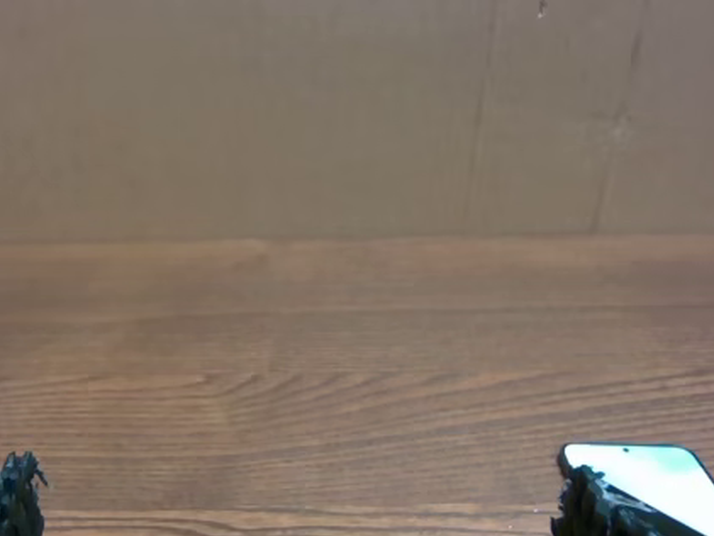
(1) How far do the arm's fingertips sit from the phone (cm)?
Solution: 29.3 centimetres
